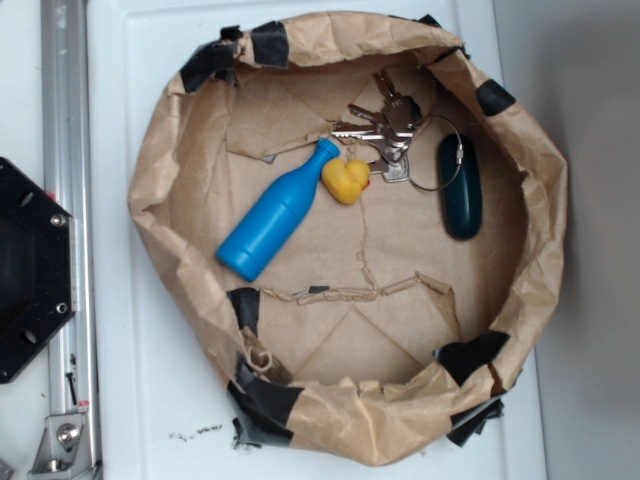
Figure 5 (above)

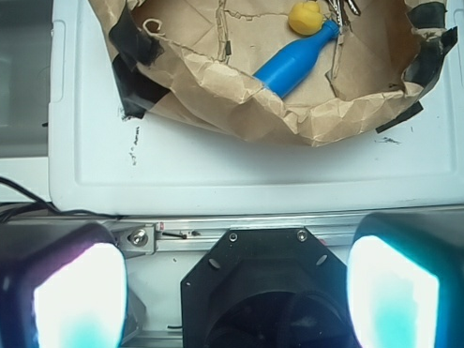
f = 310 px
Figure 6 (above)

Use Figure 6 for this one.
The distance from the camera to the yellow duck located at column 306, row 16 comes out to 28 cm.
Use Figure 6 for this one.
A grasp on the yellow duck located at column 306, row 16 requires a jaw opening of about 3 cm.
